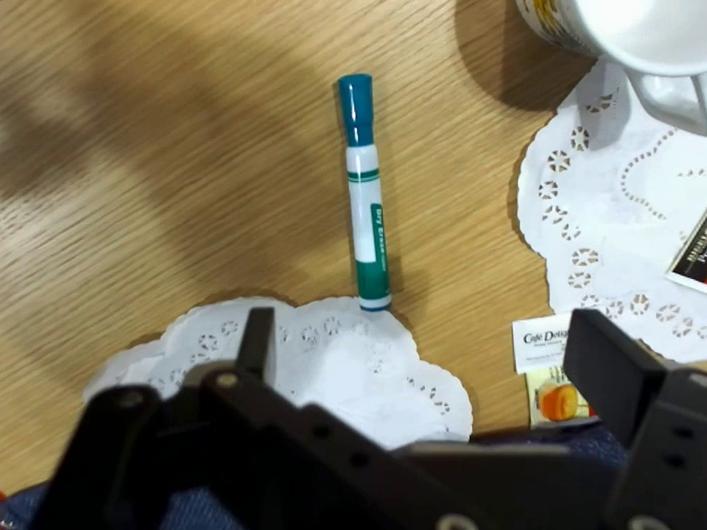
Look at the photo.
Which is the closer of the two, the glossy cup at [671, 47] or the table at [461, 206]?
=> The glossy cup.
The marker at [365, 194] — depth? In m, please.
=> Approximately 0.289 m.
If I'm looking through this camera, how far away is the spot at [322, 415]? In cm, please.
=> Approximately 9.6 cm.
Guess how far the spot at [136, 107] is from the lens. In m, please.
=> Approximately 0.278 m.
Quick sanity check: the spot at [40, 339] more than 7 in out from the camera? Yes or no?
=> Yes.
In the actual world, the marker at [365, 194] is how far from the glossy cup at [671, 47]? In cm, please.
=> Approximately 14.4 cm.
